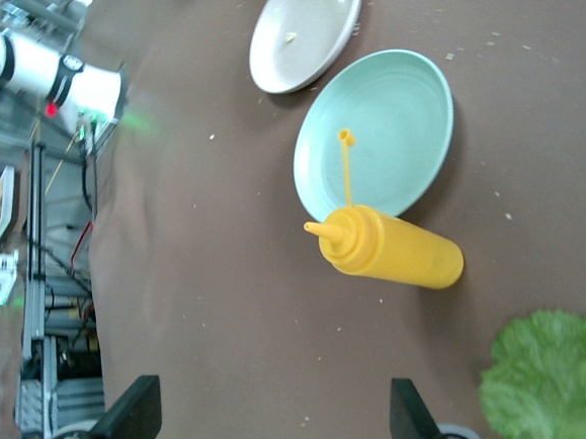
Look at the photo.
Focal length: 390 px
A horizontal line sweeps up the photo from the bottom edge. Which of the bottle at column 364, row 242 or the lettuce does it touch first?

The lettuce.

If the image is split into two equal columns numbered 0 and 1 from the left, which holds the mint-green plate at column 391, row 96, column 1 or column 0?

Column 1.

To bring the lettuce toward the bottle at column 364, row 242, should the gripper drag it leftward in the image?

Yes.

If a pointer landed on the lettuce when it was meant for the bottle at column 364, row 242, which direction would correct it, left or right?

Left.

Pulling the mint-green plate at column 391, row 96 toward the side edge of the photo it's closest to: right or left?

Right.

